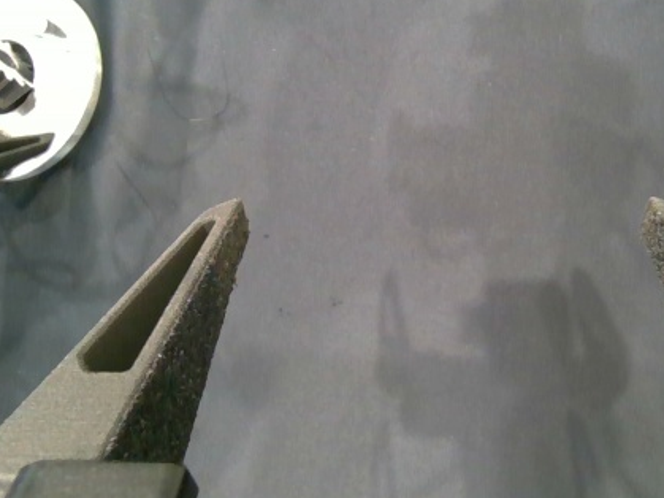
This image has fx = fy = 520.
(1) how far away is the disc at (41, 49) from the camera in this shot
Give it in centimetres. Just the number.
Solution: 35.6
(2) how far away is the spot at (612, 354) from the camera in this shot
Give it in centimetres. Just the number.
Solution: 24.6
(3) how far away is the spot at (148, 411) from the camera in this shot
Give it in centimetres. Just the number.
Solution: 8.1
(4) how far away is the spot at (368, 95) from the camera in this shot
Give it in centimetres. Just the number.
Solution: 29.4
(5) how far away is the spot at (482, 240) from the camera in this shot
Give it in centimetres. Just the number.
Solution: 27.0
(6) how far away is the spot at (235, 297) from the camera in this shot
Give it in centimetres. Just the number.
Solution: 31.3
